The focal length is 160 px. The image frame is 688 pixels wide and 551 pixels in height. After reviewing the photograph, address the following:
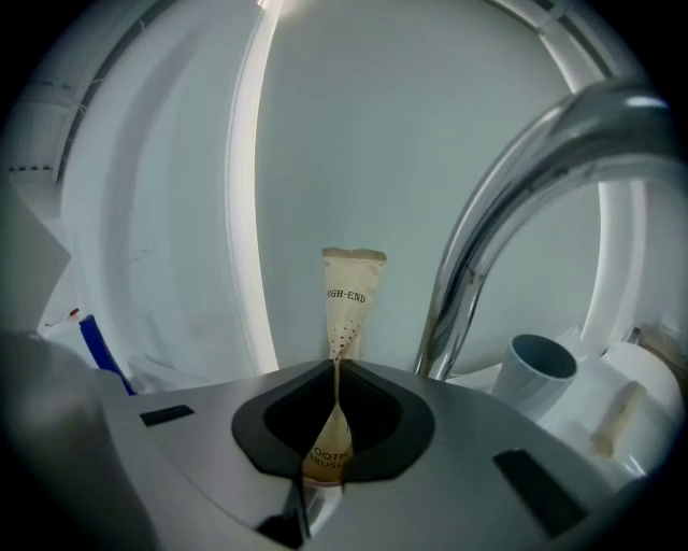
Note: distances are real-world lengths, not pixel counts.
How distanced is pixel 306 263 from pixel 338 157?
0.611 ft

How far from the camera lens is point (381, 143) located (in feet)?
0.734

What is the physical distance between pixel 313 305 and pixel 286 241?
0.402 ft

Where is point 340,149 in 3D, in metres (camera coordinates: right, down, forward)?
(-0.006, -0.213, 0.229)

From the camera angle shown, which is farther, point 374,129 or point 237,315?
point 237,315

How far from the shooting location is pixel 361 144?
22.5 cm

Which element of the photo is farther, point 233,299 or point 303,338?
point 303,338

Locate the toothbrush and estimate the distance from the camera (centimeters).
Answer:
[352,285], 11.1 centimeters

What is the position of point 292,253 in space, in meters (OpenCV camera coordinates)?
(-0.088, -0.042, 0.272)

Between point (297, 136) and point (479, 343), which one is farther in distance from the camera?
point (479, 343)

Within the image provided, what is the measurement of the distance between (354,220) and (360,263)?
0.544ft

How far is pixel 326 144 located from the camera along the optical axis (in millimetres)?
227

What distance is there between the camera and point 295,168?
23.8 cm

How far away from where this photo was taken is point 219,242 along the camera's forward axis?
0.739 ft

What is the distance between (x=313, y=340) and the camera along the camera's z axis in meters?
0.307

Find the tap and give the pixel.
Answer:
(473, 249)

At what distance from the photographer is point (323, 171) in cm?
23.9

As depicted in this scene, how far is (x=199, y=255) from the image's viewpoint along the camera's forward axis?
0.186 metres

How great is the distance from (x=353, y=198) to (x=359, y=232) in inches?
2.26
